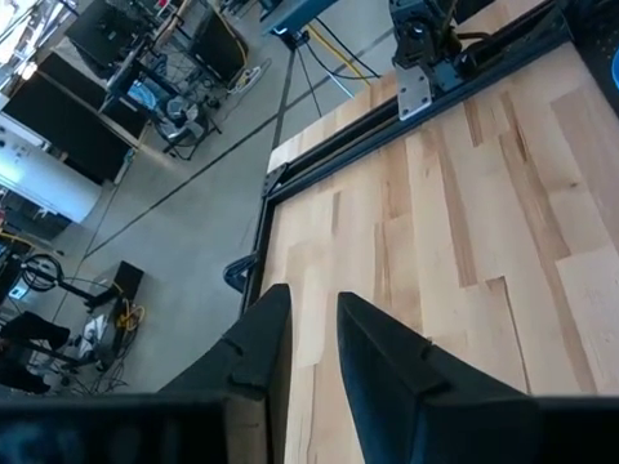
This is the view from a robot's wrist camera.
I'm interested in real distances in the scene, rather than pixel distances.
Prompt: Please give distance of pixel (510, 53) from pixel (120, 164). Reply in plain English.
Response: A straight line from pixel (510, 53) to pixel (120, 164) would be 5.71m long.

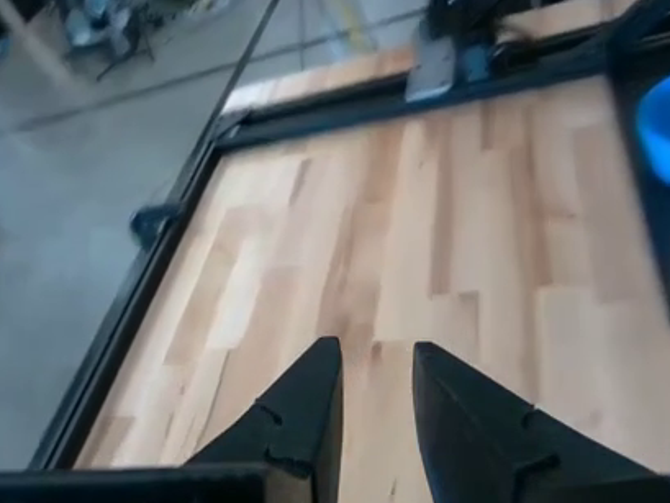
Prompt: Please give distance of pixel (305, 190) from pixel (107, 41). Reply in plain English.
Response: A straight line from pixel (305, 190) to pixel (107, 41) would be 4.06m long.

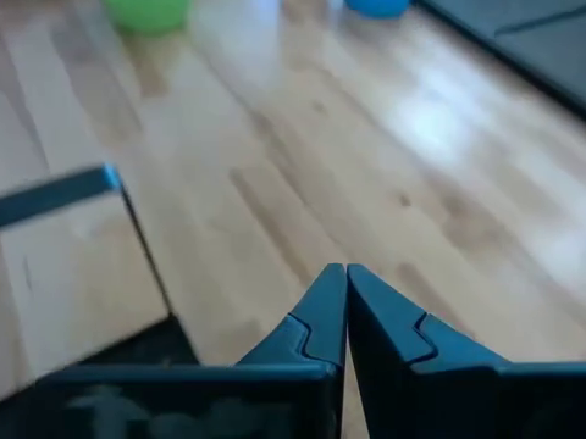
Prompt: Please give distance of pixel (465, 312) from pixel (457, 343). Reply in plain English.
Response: A straight line from pixel (465, 312) to pixel (457, 343) would be 0.26m long.

